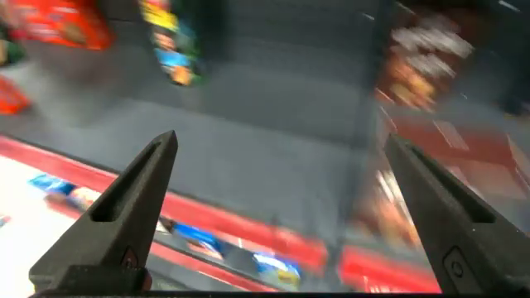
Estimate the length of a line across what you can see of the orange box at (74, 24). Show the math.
True size ≈ 18.7 cm
Edges: (21, 24), (105, 24)
Size in the image = 105 - 21 = 84 px
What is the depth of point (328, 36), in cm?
45.1
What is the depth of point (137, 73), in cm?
52.0
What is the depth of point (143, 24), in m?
0.527
